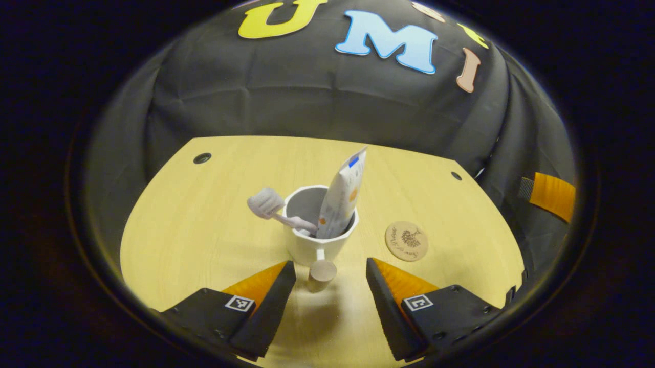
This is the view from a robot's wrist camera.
the point at (426,292) vs the point at (420,87) nearer ... point at (426,292)
sensor-to-point at (190,225) distance (cm) ... 24
the point at (329,150) observed depth (cm) ... 54
dist the point at (329,150) to the point at (281,150) (cm) ... 16
camera range to the point at (274,234) (cm) ... 28
more remote of the point at (330,276) and the point at (281,150) ... point at (281,150)
est. distance the point at (420,87) to the point at (330,276) (cm) ... 71
